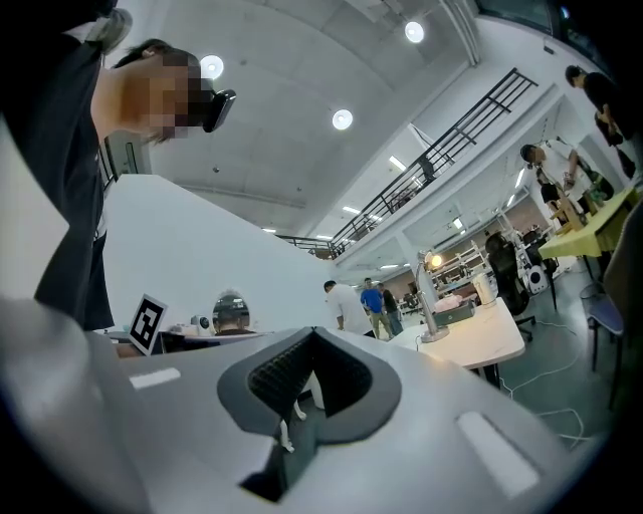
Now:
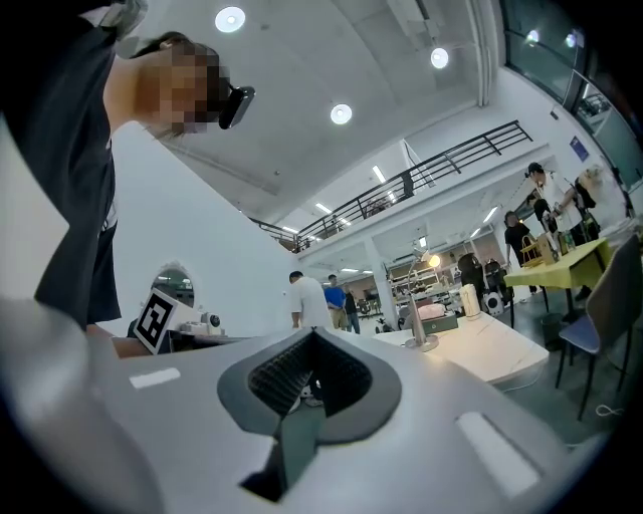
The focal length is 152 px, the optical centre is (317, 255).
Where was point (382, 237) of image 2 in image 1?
[413, 228]
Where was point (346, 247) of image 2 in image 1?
[379, 245]
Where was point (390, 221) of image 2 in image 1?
[417, 210]
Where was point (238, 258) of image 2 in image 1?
[281, 276]
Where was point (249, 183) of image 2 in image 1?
[277, 203]
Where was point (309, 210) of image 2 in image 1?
[339, 215]
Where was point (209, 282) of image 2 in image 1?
[260, 301]
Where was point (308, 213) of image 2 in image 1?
[338, 218]
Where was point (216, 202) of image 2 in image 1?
[253, 232]
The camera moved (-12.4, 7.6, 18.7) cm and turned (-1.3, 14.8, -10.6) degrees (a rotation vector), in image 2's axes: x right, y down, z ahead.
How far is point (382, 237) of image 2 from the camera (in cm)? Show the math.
In image 1: (413, 228)
Lens distortion: too large to triangulate
Depth ≈ 369.4 cm
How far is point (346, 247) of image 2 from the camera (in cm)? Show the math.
In image 1: (379, 245)
Lens distortion: small
With the camera's turn undone = (379, 245) rotated by (1.3, -14.8, 10.6) degrees = (338, 250)
Shift in x = 338 − 346 = -8 px, too small to triangulate
Depth ≈ 390.1 cm
